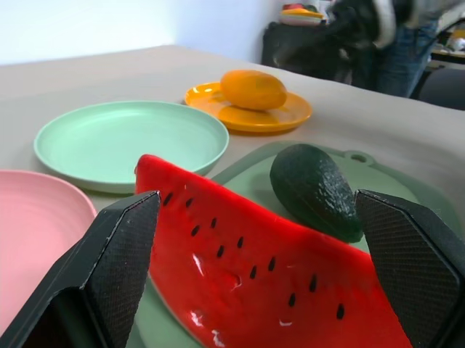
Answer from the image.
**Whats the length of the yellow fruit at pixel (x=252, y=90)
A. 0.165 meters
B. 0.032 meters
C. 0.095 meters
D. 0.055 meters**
C.

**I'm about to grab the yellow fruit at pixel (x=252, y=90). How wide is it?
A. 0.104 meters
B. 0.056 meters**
B.

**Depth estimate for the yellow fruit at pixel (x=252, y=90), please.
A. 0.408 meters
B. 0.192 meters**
A.

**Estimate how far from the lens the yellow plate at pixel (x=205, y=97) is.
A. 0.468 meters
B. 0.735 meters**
A.

